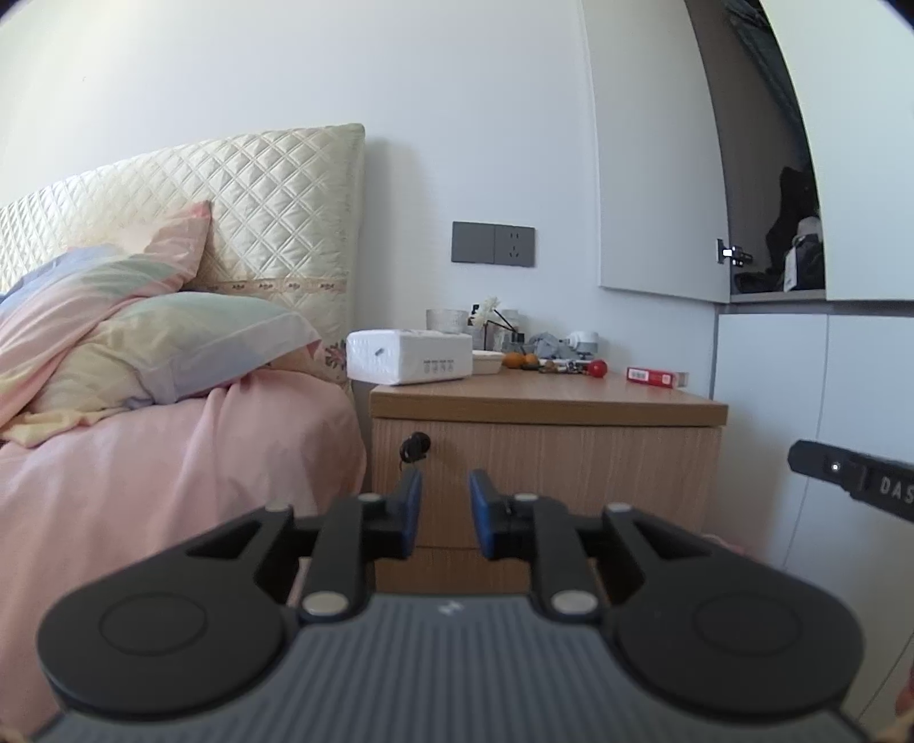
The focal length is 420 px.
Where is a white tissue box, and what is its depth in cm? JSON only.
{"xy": [409, 358], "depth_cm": 44.6}
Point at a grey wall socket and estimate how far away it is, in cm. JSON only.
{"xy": [501, 245], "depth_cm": 82.9}
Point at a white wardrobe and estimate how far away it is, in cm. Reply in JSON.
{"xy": [800, 429], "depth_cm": 57.5}
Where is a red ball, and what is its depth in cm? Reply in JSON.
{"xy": [597, 367], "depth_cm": 64.0}
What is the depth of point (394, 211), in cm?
81.2
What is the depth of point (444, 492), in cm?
41.9
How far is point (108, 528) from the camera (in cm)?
15.0
